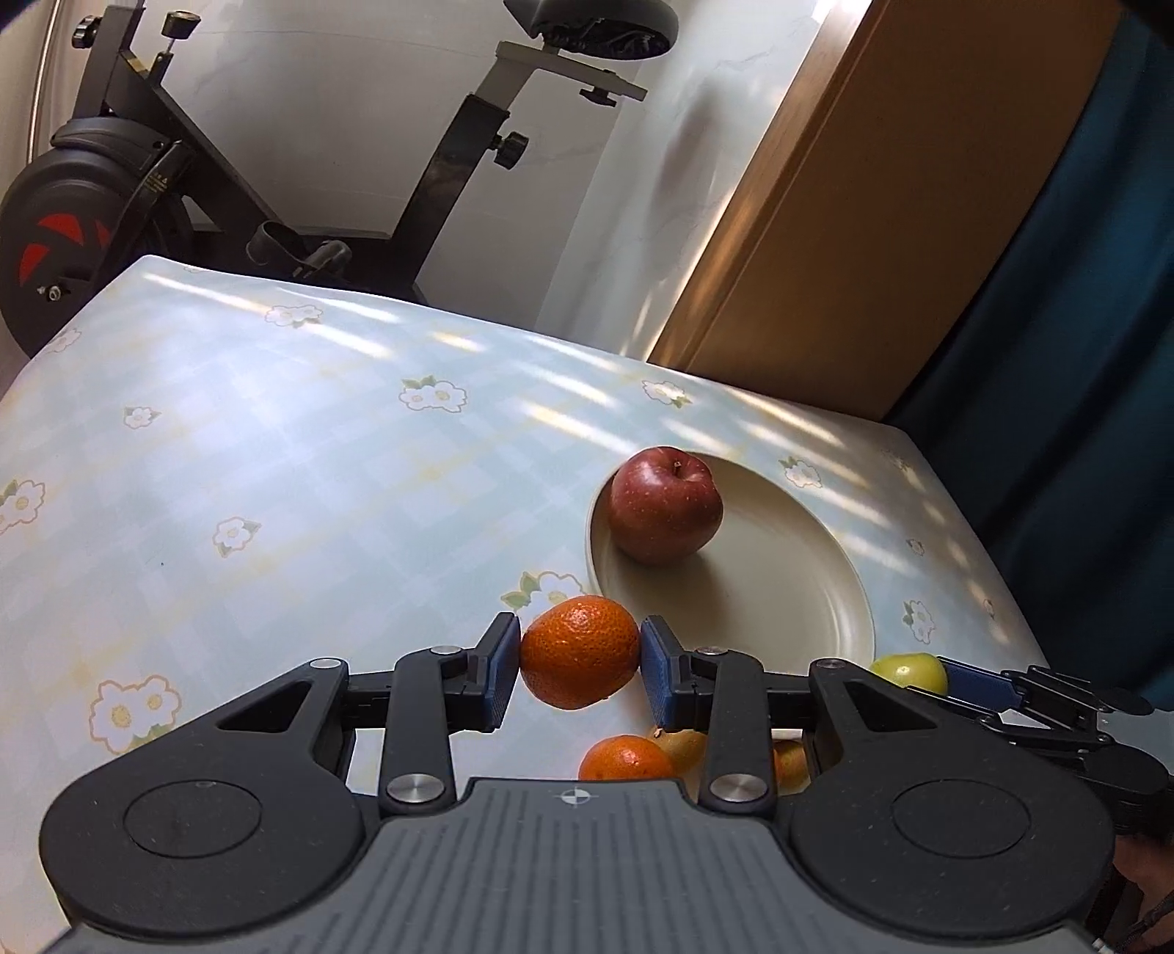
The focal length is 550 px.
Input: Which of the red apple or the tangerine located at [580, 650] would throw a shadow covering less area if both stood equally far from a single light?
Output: The tangerine.
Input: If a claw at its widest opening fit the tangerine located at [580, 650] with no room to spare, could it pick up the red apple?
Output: No.
